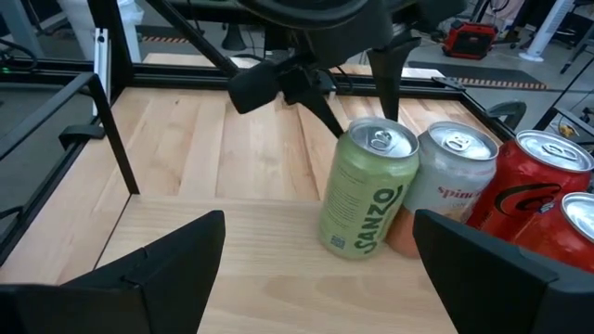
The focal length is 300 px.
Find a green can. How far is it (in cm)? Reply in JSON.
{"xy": [376, 157], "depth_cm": 21.8}
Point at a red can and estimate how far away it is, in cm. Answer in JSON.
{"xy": [545, 165], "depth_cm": 22.6}
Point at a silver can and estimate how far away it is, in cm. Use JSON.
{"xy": [458, 152], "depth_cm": 23.3}
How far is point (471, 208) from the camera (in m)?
0.25
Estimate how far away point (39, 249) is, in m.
0.31
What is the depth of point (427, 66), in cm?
334.5
